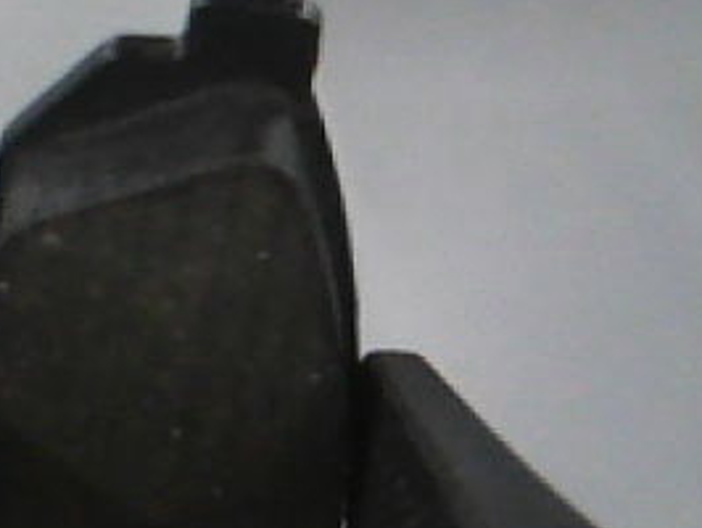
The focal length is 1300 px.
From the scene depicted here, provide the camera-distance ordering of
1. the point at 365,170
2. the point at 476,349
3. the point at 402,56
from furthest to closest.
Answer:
1. the point at 402,56
2. the point at 365,170
3. the point at 476,349

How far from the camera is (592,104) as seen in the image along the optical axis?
2.060 m

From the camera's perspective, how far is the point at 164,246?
0.116 m

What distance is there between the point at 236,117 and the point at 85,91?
0.015 m

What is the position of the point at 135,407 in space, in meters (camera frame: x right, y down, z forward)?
(-0.019, 0.013, 0.118)

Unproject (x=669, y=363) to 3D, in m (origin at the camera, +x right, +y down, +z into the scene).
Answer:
(0.369, 0.113, 1.635)

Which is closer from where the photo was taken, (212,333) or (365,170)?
(212,333)

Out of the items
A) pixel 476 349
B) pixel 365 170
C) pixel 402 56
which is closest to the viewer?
pixel 476 349

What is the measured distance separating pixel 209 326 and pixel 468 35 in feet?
6.963

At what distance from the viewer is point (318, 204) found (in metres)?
0.120

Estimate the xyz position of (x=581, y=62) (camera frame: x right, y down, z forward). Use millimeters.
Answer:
(369, -327, 2154)

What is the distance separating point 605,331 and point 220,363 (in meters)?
1.581

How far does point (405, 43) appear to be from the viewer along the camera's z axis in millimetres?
2156

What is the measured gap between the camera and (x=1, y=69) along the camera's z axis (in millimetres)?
1992

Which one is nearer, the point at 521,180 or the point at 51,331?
the point at 51,331

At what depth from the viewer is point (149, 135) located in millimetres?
119

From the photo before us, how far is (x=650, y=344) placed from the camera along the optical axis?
1657 millimetres

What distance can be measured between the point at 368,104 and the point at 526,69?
0.281m

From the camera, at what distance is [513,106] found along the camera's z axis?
80.15 inches

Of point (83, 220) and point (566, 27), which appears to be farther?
point (566, 27)

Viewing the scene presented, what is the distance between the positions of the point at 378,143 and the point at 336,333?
5.979ft

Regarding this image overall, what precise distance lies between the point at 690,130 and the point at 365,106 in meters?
0.476

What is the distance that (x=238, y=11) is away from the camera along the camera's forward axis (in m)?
0.124
